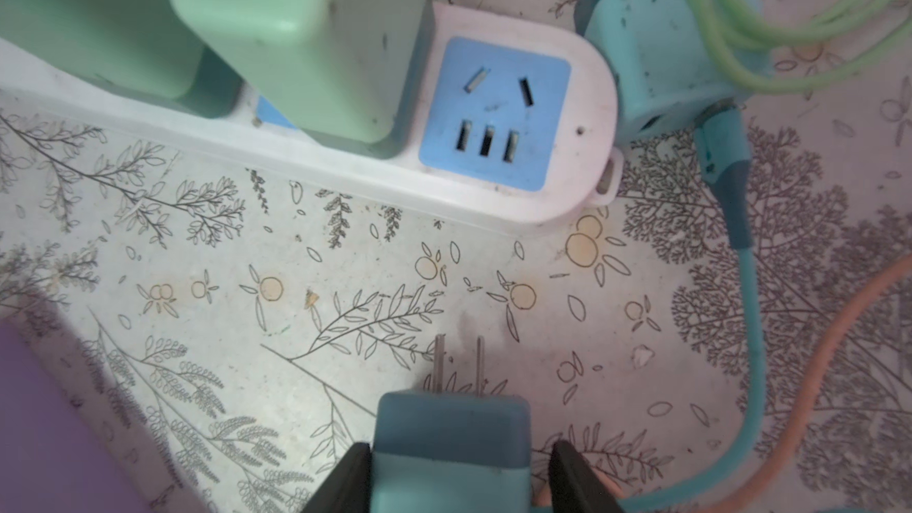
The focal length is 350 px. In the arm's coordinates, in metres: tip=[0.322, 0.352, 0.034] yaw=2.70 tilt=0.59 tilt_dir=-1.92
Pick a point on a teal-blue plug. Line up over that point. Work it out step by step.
Teal-blue plug: pixel (448, 490)
Going straight down, the gripper lands at: (463, 466)
Error right in the picture ≈ -0.002 m
Error up in the picture ≈ -0.001 m
Picture right, in the arm's axes = (cos(yaw), sin(yaw)) = (cos(2.70), sin(2.70)) = (-0.904, 0.427)
Picture up, in the arm's axes = (-sin(yaw), cos(yaw)) = (-0.427, -0.904)
Move = error right × picture right + error up × picture up = -0.002 × (-0.904, 0.427) + (-0.001) × (-0.427, -0.904) = (0.002, 0.000) m
Goal = tip + move = (0.322, 0.352) + (0.002, 0.000) = (0.324, 0.352) m
Length of the move = √(0.002² + 0.000²) = 0.002 m
Already lined up (within 0.02 m)? 0.002 < 0.02, so yes
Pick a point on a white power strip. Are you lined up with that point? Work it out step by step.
White power strip: pixel (346, 163)
Going straight down, the gripper lands at: (463, 466)
Error right in the picture ≈ -0.032 m
Error up in the picture ≈ 0.077 m
Picture right, in the arm's axes = (cos(yaw), sin(yaw)) = (cos(2.70), sin(2.70)) = (-0.904, 0.427)
Picture up, in the arm's axes = (-sin(yaw), cos(yaw)) = (-0.427, -0.904)
Move = error right × picture right + error up × picture up = -0.032 × (-0.904, 0.427) + 0.077 × (-0.427, -0.904) = (-0.004, -0.083) m
Goal = tip + move = (0.322, 0.352) + (-0.004, -0.083) = (0.318, 0.269) m
Length of the move = √((-0.004)² + (-0.083)²) = 0.083 m
Lined up (within 0.02 m)? 0.083 ≥ 0.02, so no
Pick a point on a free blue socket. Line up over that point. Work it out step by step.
Free blue socket: pixel (494, 112)
Going straight down, the gripper lands at: (463, 466)
Error right in the picture ≈ 0.009 m
Error up in the picture ≈ 0.088 m
Picture right, in the arm's axes = (cos(yaw), sin(yaw)) = (cos(2.70), sin(2.70)) = (-0.904, 0.427)
Picture up, in the arm's axes = (-sin(yaw), cos(yaw)) = (-0.427, -0.904)
Move = error right × picture right + error up × picture up = 0.009 × (-0.904, 0.427) + 0.088 × (-0.427, -0.904) = (-0.046, -0.076) m
Goal = tip + move = (0.322, 0.352) + (-0.046, -0.076) = (0.276, 0.276) m
Length of the move = √((-0.046)² + (-0.076)²) = 0.089 m
Already lined up (within 0.02 m)? 0.089 ≥ 0.02, so no
